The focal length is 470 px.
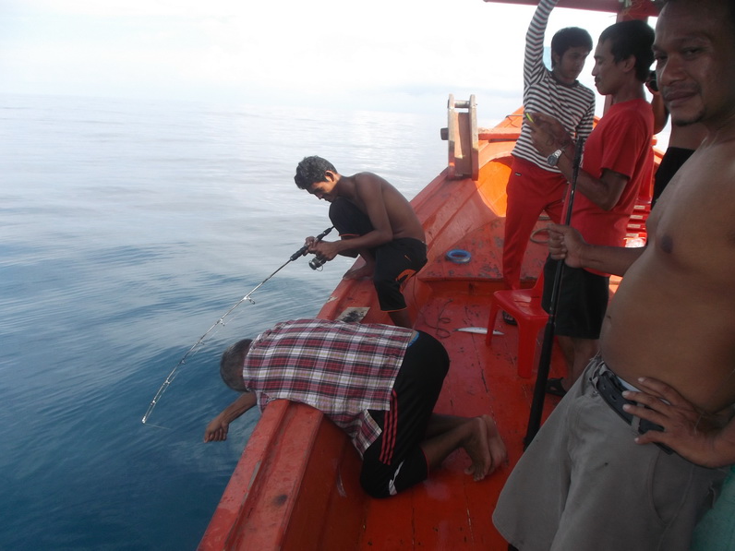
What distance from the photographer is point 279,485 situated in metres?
1.41

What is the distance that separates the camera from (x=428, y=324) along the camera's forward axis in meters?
3.24

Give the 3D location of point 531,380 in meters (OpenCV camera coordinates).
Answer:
(0.90, 0.58, 2.58)

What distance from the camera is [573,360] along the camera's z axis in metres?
2.23

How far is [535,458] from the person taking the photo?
1.25 meters

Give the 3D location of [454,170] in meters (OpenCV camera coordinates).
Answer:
(0.97, -1.17, 5.25)

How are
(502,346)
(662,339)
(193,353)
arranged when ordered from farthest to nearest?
(193,353), (502,346), (662,339)

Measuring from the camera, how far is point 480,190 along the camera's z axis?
203 inches

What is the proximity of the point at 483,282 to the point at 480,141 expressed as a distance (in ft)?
9.71

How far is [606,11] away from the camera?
429 centimetres

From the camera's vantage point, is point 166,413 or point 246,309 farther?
point 246,309

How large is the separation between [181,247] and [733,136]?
32.2 ft

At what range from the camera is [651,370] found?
95cm

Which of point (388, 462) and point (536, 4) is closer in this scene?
point (388, 462)

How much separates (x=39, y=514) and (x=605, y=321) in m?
3.65

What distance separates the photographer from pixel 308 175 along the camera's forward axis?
10.0ft

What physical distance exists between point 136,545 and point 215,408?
1528 mm

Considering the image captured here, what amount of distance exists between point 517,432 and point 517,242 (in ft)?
4.19

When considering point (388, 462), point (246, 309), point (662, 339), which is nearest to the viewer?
point (662, 339)

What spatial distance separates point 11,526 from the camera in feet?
9.75

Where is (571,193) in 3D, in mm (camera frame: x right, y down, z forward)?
(707, -285, 1635)

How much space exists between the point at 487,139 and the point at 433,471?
15.9 feet

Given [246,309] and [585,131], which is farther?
[246,309]
